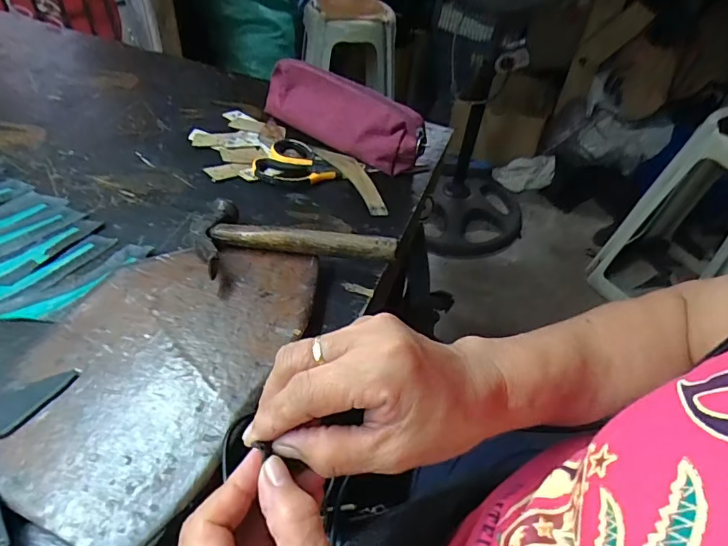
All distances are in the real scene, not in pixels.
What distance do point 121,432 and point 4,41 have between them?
74.8cm

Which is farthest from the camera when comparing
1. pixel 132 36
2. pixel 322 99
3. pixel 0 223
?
pixel 132 36

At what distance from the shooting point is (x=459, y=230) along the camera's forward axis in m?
1.61

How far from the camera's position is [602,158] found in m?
1.64

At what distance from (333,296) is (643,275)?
138.9 centimetres

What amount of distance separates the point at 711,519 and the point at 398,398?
0.382ft

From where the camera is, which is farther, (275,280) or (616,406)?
(275,280)

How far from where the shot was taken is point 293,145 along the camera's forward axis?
593 millimetres

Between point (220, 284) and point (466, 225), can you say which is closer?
point (220, 284)

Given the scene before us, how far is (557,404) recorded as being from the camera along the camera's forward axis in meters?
0.27

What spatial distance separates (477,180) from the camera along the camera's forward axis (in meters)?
1.74

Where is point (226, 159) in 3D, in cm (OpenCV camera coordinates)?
(-16.4, -13.5, 57.8)

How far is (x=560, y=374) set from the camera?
27.7 centimetres

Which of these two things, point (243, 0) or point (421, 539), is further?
point (243, 0)

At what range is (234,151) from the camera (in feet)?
1.92

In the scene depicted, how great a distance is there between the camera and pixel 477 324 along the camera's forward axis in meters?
1.41

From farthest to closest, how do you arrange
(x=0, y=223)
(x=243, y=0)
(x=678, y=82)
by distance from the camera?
(x=243, y=0) > (x=678, y=82) > (x=0, y=223)

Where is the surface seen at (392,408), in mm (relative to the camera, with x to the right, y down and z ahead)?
(13, 60, 215)

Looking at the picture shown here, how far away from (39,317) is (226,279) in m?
0.15

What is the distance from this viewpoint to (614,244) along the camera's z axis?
1389 mm

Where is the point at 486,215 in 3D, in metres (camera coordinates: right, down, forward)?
(0.419, -0.196, 1.655)

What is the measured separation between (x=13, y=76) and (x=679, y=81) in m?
1.69

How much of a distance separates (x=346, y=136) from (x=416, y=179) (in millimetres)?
100
